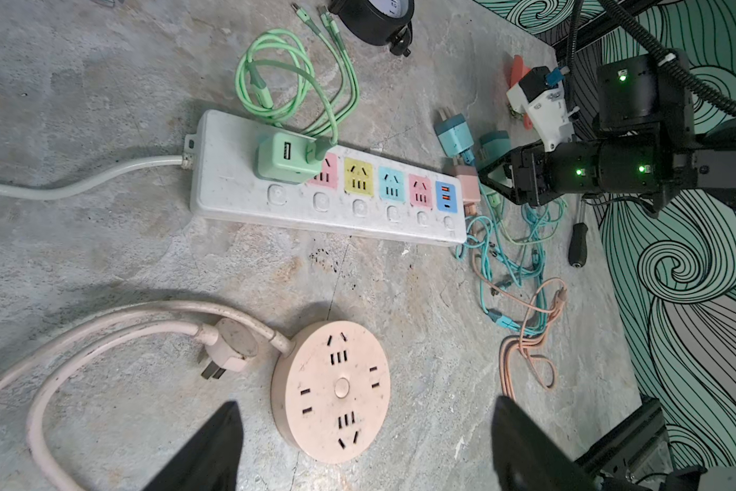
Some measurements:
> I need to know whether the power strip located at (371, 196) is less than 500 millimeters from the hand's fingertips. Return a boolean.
true
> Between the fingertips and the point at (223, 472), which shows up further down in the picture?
the point at (223, 472)
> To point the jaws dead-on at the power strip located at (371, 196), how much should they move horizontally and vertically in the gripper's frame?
right: 7 millimeters and down: 60 millimeters
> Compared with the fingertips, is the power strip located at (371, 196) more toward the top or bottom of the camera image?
top
